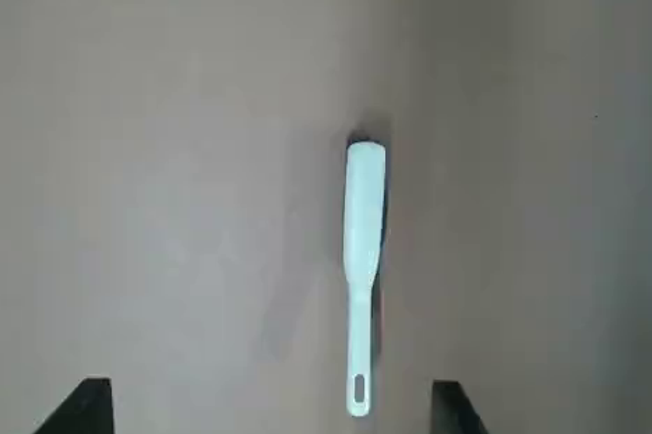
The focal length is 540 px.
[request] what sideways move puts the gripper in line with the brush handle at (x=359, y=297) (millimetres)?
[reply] Close to 58 mm right.
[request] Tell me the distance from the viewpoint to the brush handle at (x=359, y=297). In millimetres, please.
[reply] It's 554 mm away.
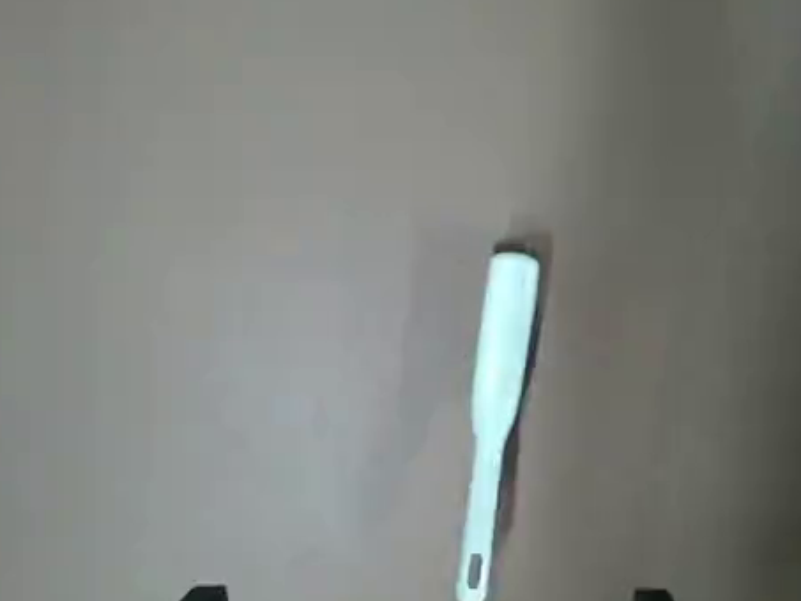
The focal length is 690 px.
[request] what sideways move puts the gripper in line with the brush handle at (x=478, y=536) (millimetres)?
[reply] Close to 7 mm right.
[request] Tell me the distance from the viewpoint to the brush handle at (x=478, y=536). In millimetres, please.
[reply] It's 533 mm away.
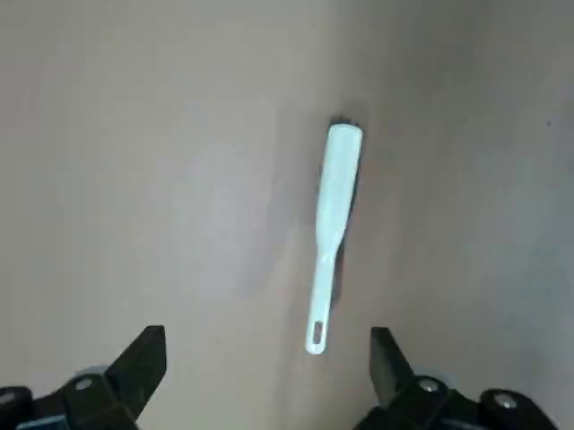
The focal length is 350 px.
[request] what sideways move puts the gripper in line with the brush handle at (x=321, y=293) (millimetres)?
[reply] Close to 44 mm right.
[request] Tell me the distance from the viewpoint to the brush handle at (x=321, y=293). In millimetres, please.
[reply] It's 421 mm away.
